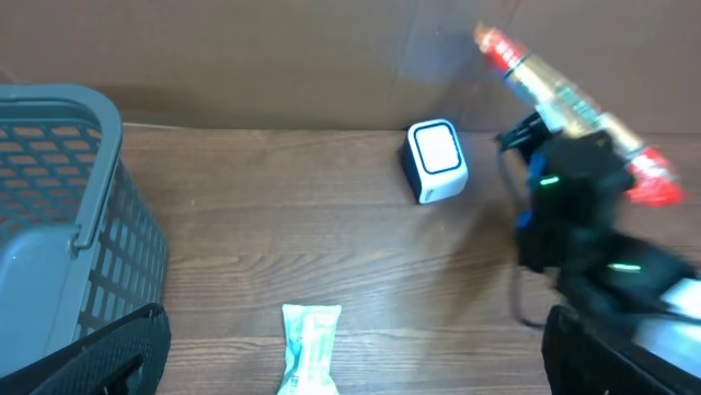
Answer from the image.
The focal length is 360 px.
Centering the tool tip on the grey basket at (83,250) calls for a sideways translation of 0.226 meters to the left.
Looking down the gripper's axis, the fingertips are behind the grey basket by 0.175 meters.
